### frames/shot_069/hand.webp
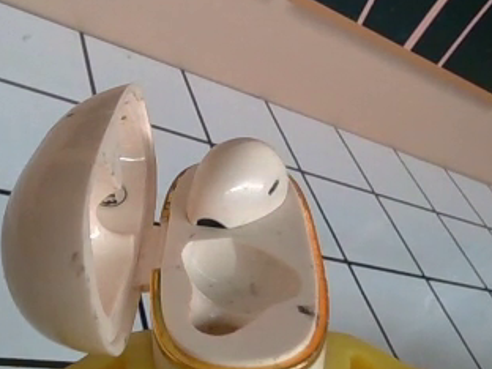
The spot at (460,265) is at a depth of 61.6 cm.
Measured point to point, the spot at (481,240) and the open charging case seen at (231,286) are 66.9 cm apart.
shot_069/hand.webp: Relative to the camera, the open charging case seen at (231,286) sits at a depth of 8.5 cm.
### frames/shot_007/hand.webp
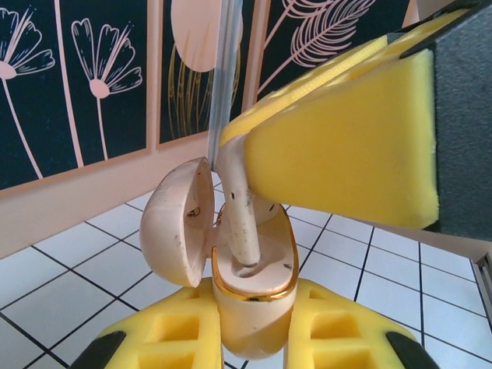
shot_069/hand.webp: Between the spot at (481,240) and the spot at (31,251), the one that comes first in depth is the spot at (31,251).
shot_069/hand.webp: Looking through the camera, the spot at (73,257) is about 6.5 cm away.
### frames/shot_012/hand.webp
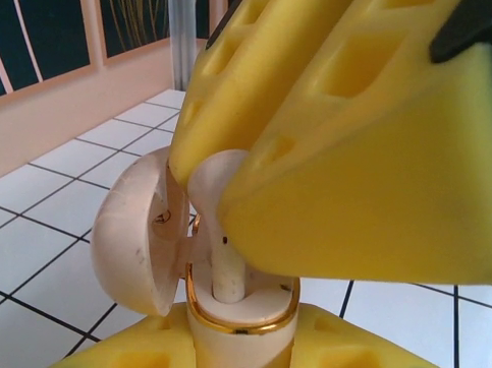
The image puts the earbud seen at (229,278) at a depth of 7.4 cm.
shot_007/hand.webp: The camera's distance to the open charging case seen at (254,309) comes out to 7.1 cm.
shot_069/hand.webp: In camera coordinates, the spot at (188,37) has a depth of 53.6 cm.
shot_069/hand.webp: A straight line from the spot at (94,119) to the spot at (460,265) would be 58.5 cm long.
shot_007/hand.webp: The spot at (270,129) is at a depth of 6.3 cm.
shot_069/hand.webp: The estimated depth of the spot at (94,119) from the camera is 8.5 cm.
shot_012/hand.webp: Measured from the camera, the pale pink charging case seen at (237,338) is 7.4 cm away.
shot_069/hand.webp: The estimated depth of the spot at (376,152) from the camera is 69.9 cm.
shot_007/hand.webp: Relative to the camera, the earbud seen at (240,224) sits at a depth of 7.0 cm.
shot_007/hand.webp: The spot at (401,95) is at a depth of 5.4 cm.
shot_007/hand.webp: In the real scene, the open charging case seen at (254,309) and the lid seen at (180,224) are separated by 2.6 cm, point to point.
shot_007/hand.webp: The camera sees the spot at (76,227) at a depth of 56.7 cm.
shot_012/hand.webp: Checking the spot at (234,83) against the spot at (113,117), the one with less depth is the spot at (234,83).
